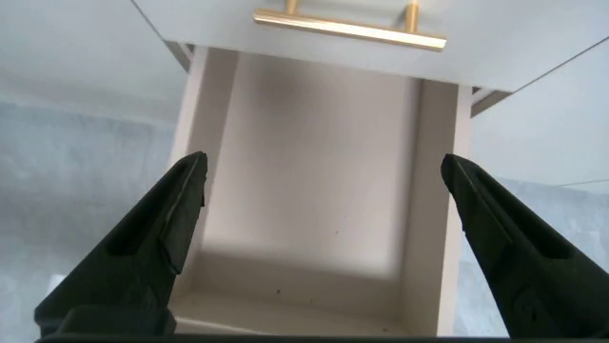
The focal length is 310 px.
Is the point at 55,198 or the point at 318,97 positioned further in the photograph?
the point at 55,198

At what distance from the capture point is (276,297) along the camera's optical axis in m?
0.486

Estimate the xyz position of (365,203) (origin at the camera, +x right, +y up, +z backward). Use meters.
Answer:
(0.102, -0.053, -0.503)

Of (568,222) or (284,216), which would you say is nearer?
(284,216)

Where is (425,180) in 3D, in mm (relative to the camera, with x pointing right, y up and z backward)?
(179, -15, -454)

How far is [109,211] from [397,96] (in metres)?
0.795

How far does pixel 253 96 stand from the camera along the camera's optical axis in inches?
19.56

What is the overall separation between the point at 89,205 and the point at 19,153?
0.818 feet

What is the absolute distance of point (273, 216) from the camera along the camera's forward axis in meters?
0.505

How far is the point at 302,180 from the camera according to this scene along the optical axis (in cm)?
50.7

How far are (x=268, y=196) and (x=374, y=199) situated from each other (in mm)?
170

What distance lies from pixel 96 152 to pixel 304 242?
2.277ft

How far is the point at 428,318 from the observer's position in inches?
14.65

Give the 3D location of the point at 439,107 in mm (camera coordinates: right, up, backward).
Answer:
(188, 87, -429)

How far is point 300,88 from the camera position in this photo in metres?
0.499

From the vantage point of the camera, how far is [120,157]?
33.72 inches

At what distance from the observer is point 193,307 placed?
1.331 feet

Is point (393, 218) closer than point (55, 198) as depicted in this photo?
Yes

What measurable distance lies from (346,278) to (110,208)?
2.277 ft

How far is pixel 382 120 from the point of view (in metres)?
0.498

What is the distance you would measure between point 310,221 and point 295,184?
0.212ft
